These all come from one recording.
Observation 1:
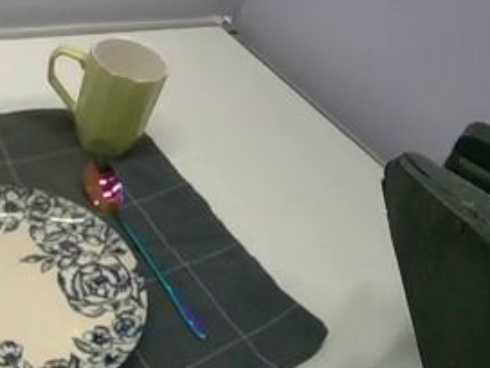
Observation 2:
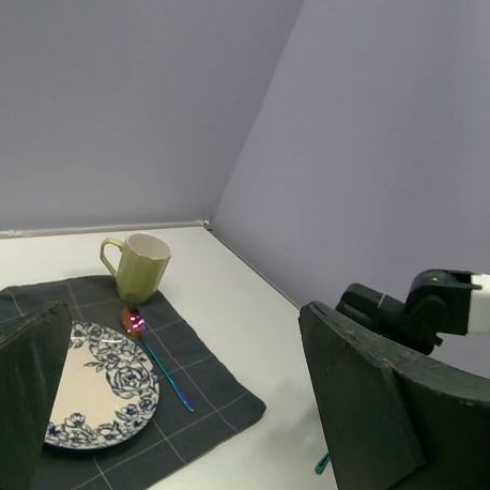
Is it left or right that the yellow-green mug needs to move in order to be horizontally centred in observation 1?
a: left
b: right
b

